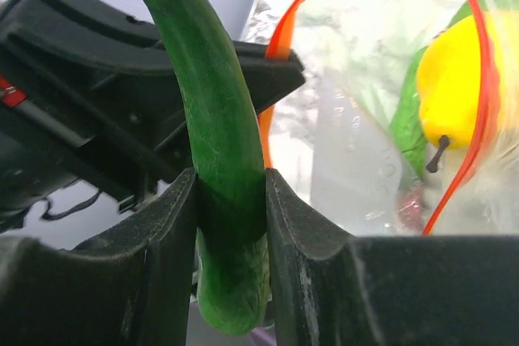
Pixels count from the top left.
Question: Forward gap along the approach axis between gripper tips and the bag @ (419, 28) (mm)? Roughly is fine.
Answer: ~234 mm.

Question: my fingertips and the cucumber @ (219, 109), less than 18 mm apart? (Y/N)
Answer: N.

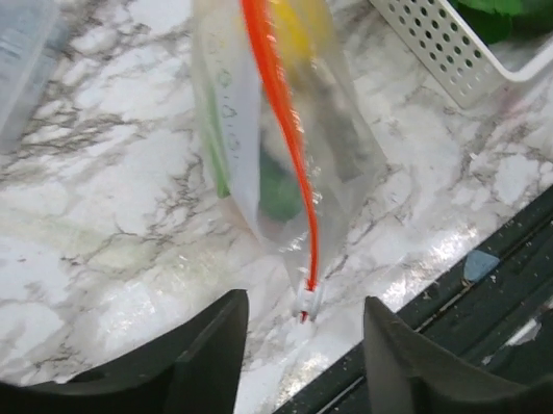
Question: Forward gap along the approach axis between gripper tips and the bag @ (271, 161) (mm)? Roughly is fine.
Answer: ~111 mm.

Question: my fingertips and the basket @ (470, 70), less than 200 mm apart? (Y/N)
Answer: N.

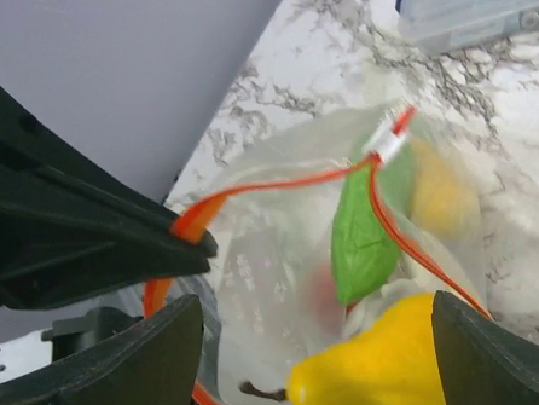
Question: my fingertips and the yellow pear @ (371, 387), less than 30 mm apart? (Y/N)
Answer: N.

